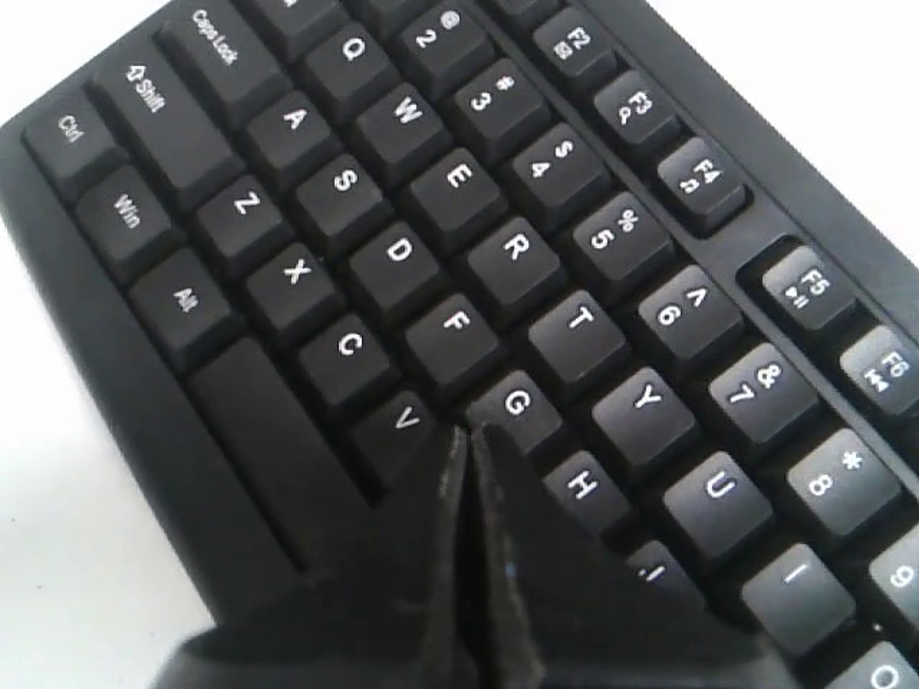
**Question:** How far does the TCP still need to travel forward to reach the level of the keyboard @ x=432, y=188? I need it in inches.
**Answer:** about 1.7 inches

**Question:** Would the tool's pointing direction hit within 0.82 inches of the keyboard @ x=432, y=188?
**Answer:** no

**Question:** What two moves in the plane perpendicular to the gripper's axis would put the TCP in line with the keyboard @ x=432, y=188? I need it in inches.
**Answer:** left by 0.2 inches and up by 1.9 inches

